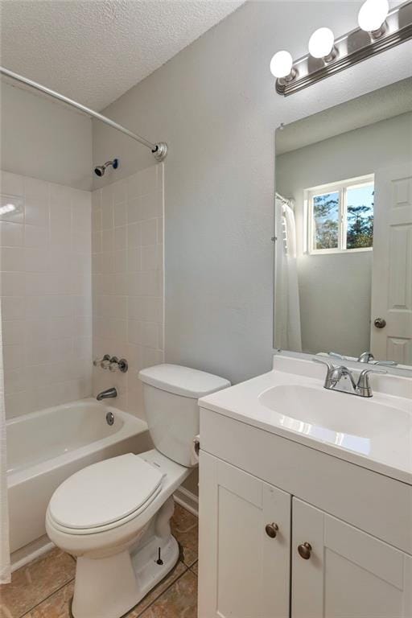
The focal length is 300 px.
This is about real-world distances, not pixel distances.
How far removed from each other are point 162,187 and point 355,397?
4.73 feet

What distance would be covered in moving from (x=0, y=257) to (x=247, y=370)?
1.62 m

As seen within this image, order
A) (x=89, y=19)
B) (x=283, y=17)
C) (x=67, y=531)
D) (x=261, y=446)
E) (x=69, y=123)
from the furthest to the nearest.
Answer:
(x=69, y=123) > (x=89, y=19) > (x=283, y=17) > (x=67, y=531) > (x=261, y=446)

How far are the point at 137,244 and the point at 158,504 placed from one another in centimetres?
141

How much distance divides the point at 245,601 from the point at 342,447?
0.60 meters

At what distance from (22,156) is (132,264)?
3.23ft

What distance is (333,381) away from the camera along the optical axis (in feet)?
3.39

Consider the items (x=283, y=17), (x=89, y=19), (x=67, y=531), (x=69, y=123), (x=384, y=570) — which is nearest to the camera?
(x=384, y=570)

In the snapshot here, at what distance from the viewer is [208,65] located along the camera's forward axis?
1.49m

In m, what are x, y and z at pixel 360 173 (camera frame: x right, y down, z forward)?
(0.53, -0.47, 1.04)

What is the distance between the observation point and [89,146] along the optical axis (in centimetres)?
228

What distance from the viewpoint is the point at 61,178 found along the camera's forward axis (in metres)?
2.14

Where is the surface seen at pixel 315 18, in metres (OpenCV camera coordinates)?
(0.40, -1.07, 1.12)

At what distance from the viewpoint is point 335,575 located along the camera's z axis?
0.70 meters

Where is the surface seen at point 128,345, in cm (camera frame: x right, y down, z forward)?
(-51, 24, 201)

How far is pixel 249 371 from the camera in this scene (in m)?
1.38

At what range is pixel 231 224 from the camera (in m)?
1.42

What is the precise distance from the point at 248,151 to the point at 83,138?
1520 mm

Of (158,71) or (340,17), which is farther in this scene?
(158,71)

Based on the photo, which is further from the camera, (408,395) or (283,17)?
(283,17)

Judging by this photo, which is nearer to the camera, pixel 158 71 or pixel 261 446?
pixel 261 446

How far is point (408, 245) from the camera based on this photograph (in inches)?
37.6

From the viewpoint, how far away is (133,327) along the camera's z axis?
1.97m
